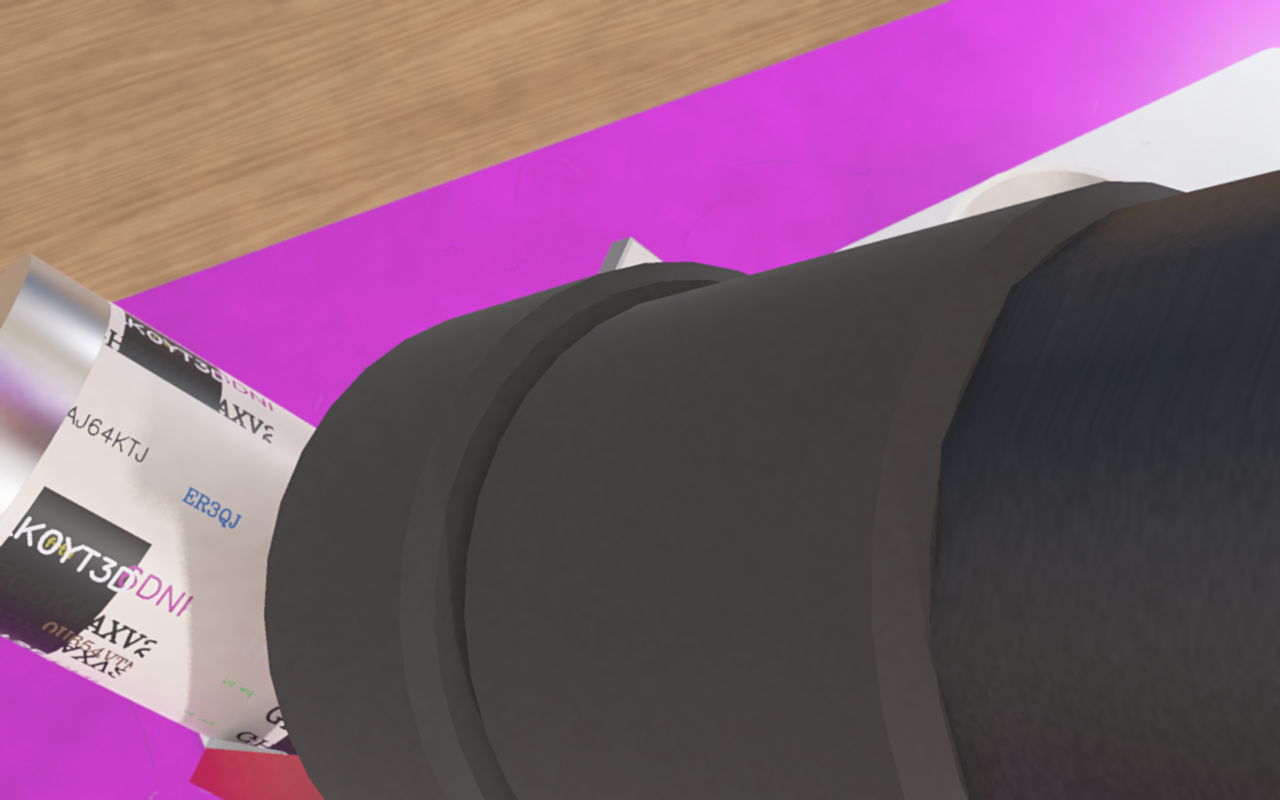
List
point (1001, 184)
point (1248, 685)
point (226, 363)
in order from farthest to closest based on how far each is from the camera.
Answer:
point (226, 363)
point (1001, 184)
point (1248, 685)

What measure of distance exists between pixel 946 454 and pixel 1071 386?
1.1 cm

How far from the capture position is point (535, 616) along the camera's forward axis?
0.15 m

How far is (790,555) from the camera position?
0.12 metres

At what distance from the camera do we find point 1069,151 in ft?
2.15

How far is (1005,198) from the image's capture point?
21.71 inches

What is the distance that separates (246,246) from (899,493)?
162.0cm

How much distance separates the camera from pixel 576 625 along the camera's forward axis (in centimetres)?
14.9

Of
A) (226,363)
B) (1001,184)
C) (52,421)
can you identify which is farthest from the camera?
(226,363)

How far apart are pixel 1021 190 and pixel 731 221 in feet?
0.43

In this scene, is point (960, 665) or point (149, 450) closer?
point (960, 665)

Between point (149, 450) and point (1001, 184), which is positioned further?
point (1001, 184)

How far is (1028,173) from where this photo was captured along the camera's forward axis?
1.788 feet

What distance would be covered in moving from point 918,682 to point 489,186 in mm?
550

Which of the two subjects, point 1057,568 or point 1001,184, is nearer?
point 1057,568

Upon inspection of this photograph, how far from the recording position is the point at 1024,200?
0.56 m

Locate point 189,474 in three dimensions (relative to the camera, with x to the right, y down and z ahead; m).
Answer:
(-0.074, 0.012, 0.259)

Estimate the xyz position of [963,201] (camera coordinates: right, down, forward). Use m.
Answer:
(0.111, -0.068, 0.539)

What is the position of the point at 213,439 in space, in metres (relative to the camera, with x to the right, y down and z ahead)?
(-0.071, 0.007, 0.264)

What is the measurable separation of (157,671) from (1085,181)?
1.270 feet

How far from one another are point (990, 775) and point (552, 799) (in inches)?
2.38

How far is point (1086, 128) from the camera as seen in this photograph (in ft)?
2.17

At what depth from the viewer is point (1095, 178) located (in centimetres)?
54.5
